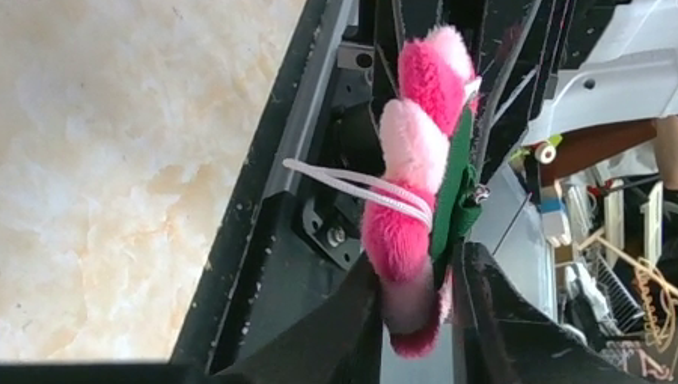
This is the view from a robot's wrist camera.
Q: How far away does the point at x=190, y=89 sit from the point where this was shot?
1. 27.7 centimeters
2. 39.0 centimeters
3. 19.8 centimeters
4. 14.1 centimeters
A: 2.
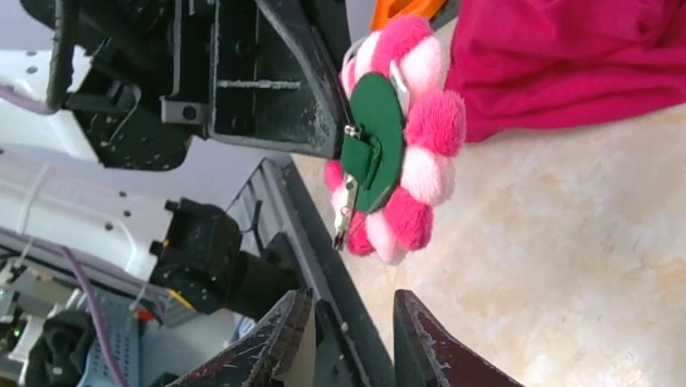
Q: How far away does the point at x=383, y=176 sit from the point where this was shot?
1. 7.5 centimeters
2. 15.4 centimeters
3. 1.8 centimeters
4. 3.7 centimeters
A: 2.
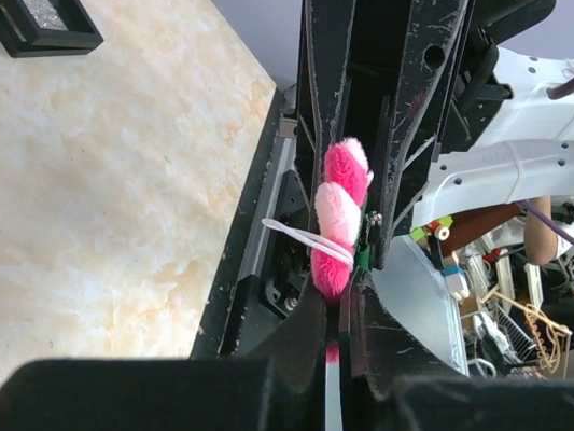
Q: How far away does the point at x=260, y=227 sit from the point where this was shot?
1. 7.3 centimeters
2. 49.0 centimeters
3. 13.7 centimeters
4. 25.9 centimeters
A: 2.
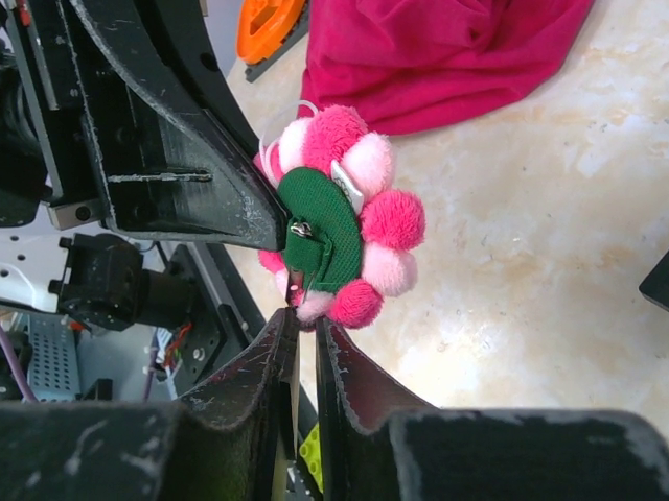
Q: How far away does the point at x=658, y=185 sit from the point where this was shot?
1. 11.0 centimeters
2. 22.3 centimeters
A: 2.
